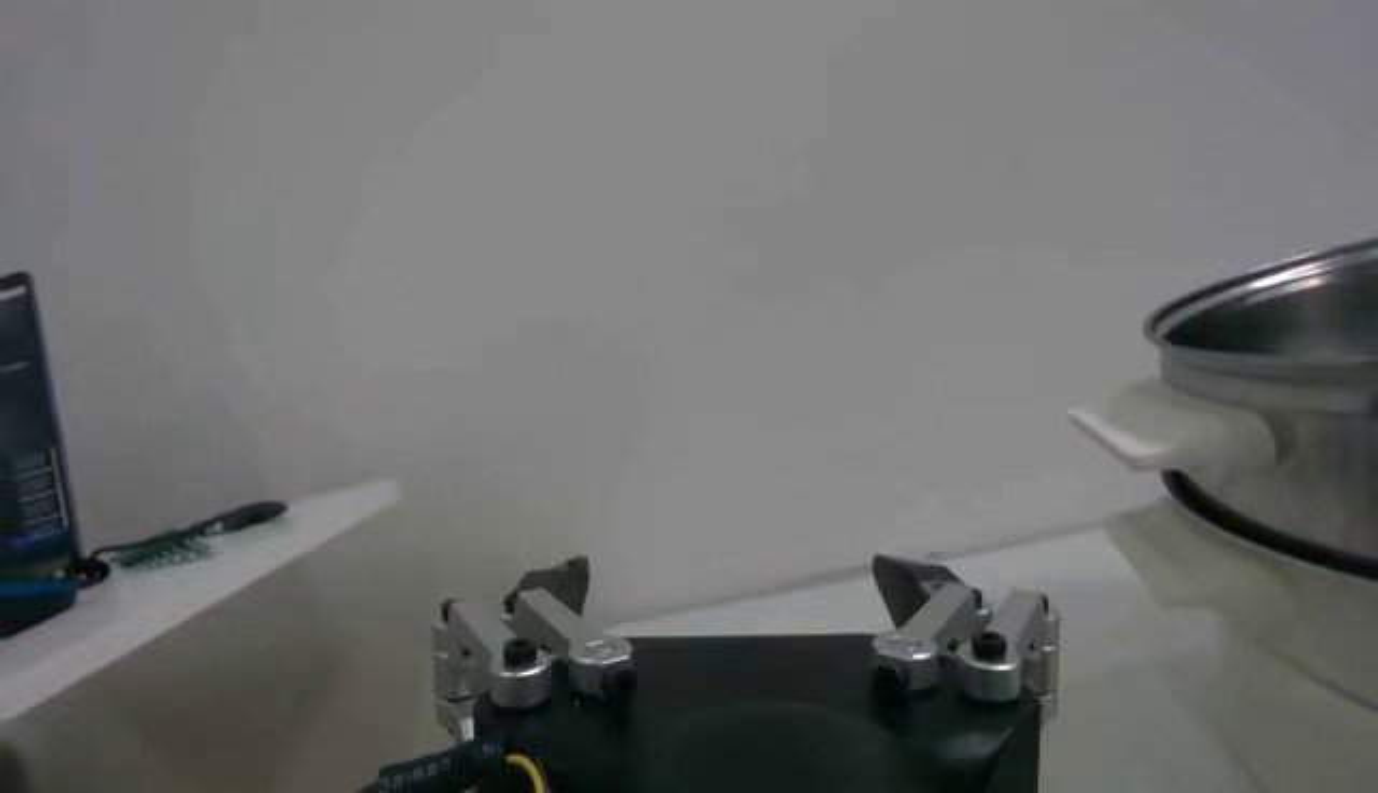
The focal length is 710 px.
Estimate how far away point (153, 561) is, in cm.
51.5
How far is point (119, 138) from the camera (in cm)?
69.4
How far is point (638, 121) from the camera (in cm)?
61.3
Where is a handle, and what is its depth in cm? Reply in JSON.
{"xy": [1170, 429], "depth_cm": 26.9}
